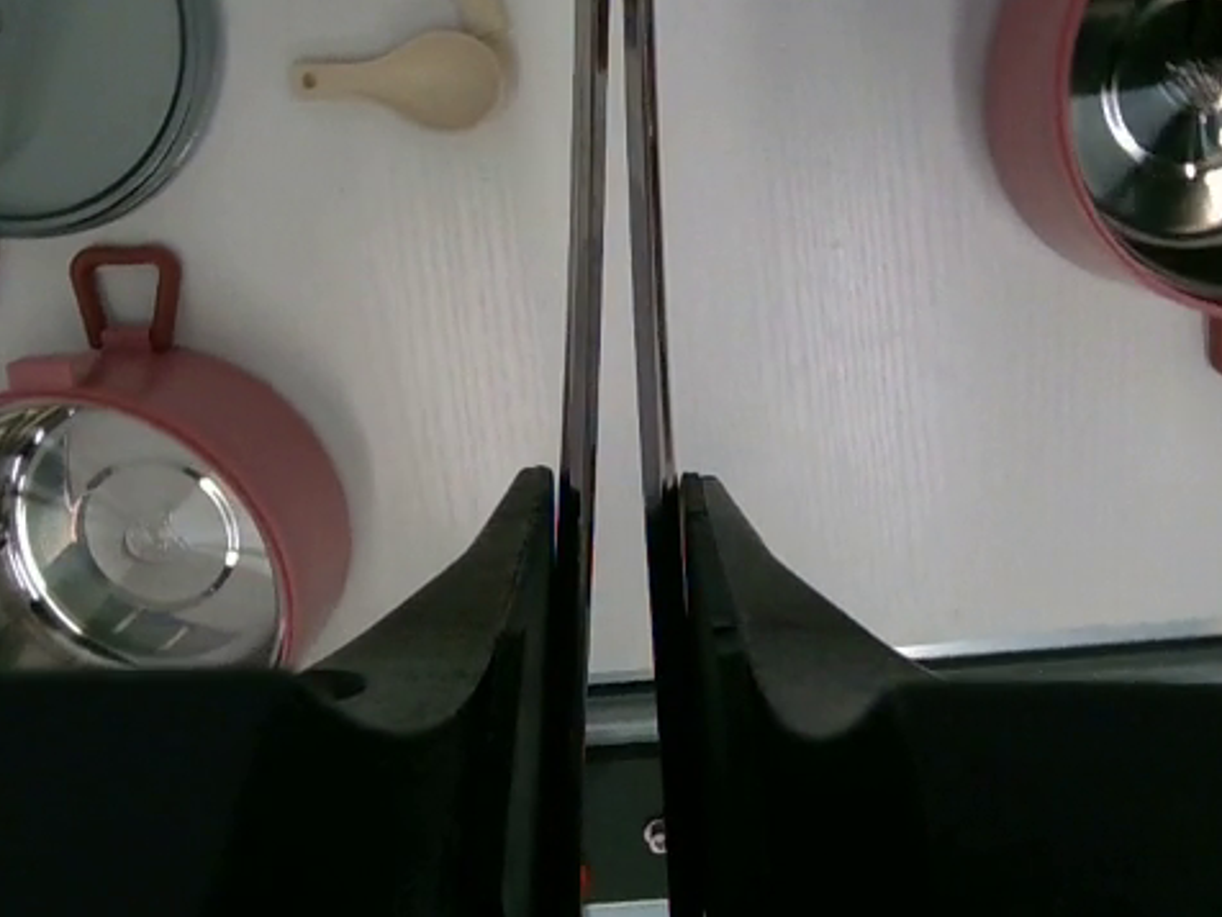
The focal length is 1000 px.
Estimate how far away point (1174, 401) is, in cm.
37.3
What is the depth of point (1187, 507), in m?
0.383
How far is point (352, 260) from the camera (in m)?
0.364
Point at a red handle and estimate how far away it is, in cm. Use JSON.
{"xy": [109, 335], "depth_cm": 36.2}
